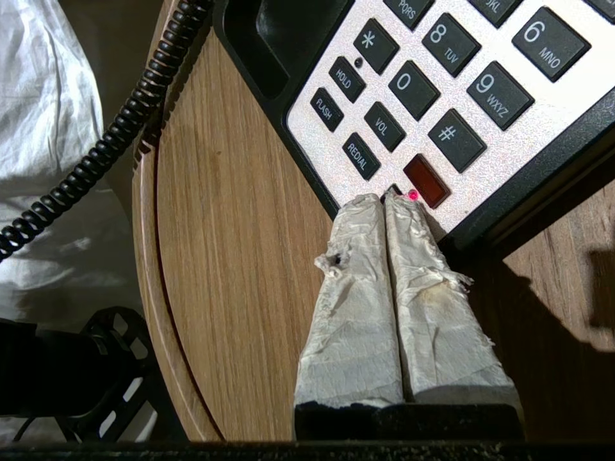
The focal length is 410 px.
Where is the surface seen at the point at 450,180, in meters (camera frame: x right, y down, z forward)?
(0.040, -0.014, 0.113)

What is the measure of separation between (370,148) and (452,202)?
3.4 cm

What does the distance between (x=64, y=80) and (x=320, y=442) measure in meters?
0.444

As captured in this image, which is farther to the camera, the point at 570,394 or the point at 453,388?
the point at 570,394

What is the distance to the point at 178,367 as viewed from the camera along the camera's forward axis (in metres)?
0.257

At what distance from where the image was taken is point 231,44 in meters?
0.184

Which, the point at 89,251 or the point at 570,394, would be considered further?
the point at 89,251

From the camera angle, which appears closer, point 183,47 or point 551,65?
point 551,65

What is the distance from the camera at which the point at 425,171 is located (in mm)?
117

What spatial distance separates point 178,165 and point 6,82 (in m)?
0.245

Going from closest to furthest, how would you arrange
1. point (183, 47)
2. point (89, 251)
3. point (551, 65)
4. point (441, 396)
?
point (441, 396), point (551, 65), point (183, 47), point (89, 251)

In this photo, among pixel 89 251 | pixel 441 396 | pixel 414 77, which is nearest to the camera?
pixel 441 396

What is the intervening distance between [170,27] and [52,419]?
0.448 m

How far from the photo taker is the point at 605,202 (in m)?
0.116

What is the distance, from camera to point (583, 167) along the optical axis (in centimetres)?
9.6

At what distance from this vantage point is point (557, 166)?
0.093 meters

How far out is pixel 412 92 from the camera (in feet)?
0.390

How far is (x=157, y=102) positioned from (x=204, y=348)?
0.496 feet

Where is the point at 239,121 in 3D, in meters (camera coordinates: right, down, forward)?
(-0.037, -0.059, 0.227)

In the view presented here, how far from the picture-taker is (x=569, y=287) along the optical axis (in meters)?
0.123

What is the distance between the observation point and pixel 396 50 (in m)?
0.122

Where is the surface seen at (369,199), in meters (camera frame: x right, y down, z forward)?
(0.019, -0.009, 0.122)

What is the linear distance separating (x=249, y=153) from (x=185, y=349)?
0.126 metres
